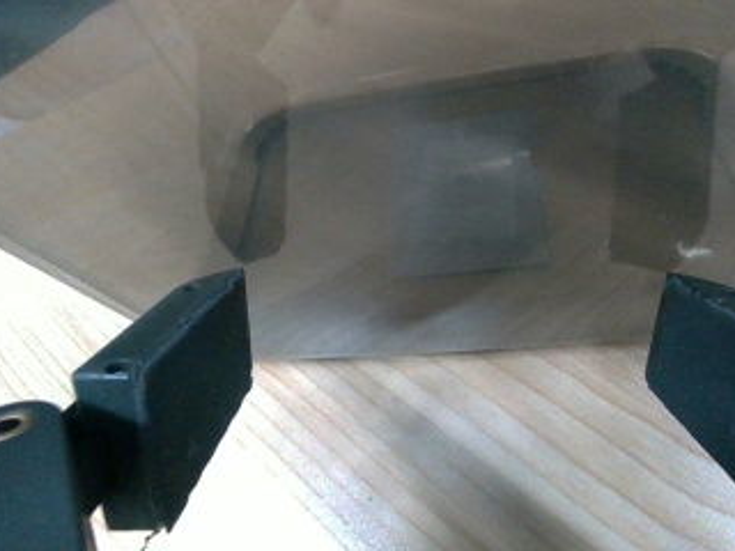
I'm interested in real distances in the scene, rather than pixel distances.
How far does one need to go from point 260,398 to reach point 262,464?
0.020 meters

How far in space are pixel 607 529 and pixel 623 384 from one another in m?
0.035

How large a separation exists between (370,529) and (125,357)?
85 millimetres

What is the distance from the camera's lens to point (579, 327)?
0.408 ft

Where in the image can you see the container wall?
[465, 207]

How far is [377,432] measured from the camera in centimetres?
13.7

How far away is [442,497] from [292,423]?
47 mm

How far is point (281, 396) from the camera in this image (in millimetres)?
151

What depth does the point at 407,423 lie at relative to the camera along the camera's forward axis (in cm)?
13.6

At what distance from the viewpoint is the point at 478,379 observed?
5.40 inches

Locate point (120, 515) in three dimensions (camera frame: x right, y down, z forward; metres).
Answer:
(-0.032, 0.031, 0.067)

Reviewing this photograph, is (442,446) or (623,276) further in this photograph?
(442,446)

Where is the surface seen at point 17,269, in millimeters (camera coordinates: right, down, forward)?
(-146, -2, 217)

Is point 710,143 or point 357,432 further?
point 357,432

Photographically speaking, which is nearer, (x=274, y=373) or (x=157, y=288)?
(x=157, y=288)

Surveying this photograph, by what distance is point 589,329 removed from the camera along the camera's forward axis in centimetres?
12.5

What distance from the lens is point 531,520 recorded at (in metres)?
0.115

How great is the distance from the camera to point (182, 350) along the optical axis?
7.1cm
